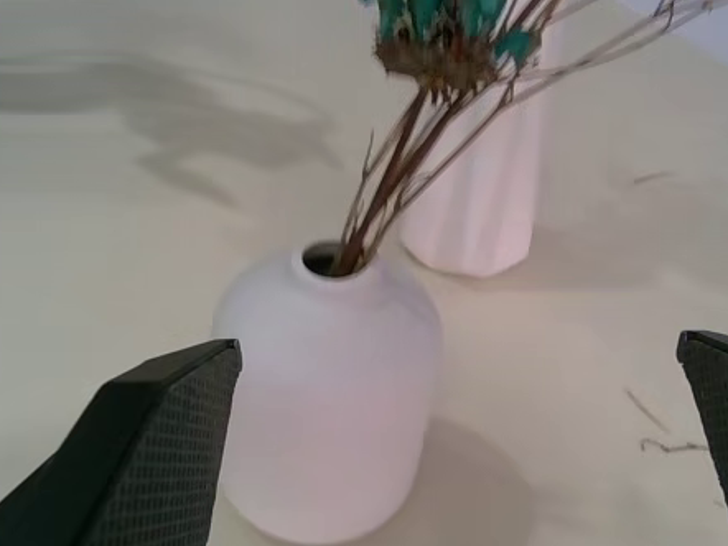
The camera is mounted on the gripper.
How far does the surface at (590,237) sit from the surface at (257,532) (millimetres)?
279 mm

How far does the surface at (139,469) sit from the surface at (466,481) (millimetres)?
206 mm

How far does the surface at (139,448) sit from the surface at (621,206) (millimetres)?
431 mm

